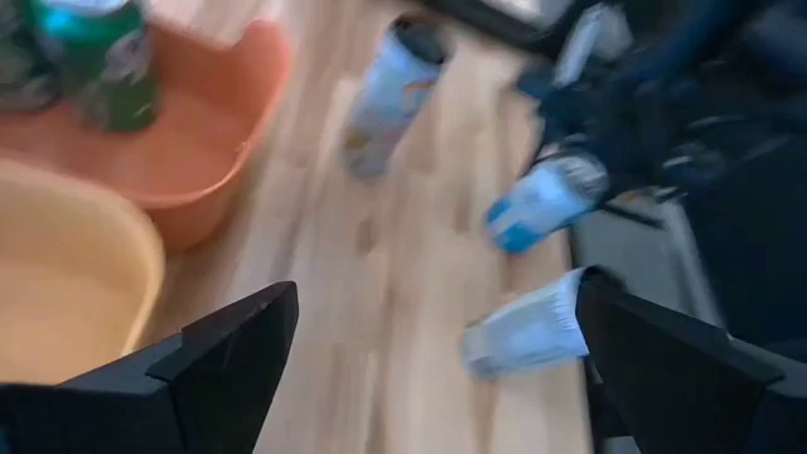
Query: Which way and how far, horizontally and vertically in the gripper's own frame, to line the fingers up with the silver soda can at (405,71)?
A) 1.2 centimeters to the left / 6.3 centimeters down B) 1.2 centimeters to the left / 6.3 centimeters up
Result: B
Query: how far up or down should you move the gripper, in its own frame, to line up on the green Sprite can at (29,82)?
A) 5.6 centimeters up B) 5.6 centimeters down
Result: A
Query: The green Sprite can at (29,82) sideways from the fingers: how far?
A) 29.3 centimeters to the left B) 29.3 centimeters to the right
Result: A
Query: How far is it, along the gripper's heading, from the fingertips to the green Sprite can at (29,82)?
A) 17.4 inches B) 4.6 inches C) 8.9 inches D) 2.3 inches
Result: C
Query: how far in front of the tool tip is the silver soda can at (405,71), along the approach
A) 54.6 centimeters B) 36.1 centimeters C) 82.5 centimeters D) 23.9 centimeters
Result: D
